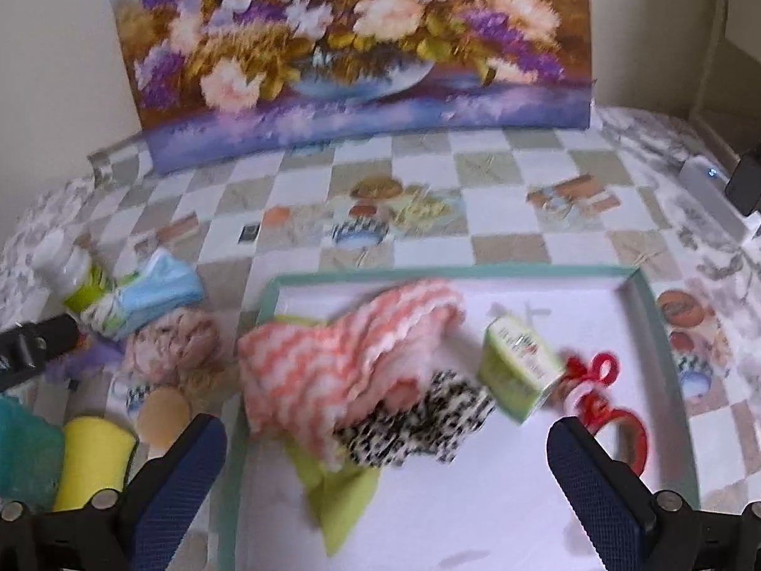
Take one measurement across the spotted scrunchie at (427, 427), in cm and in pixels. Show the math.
Physical size ≈ 8.2 cm
Edges: (359, 466), (487, 391)
Size in pixels = √((487 - 359)² + (466 - 391)²) = 148 px
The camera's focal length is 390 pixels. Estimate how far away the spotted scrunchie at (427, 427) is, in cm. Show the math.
Distance = focal length · physical size / size in pixels = 390 · 8.2 / 148 = 21.6 cm
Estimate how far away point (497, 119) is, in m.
0.413
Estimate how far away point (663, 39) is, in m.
0.355
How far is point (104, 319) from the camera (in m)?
0.296
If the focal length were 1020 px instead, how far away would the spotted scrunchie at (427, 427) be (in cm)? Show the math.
Distance = focal length · physical size / size in pixels = 1020 · 8.2 / 148 = 56.5 cm
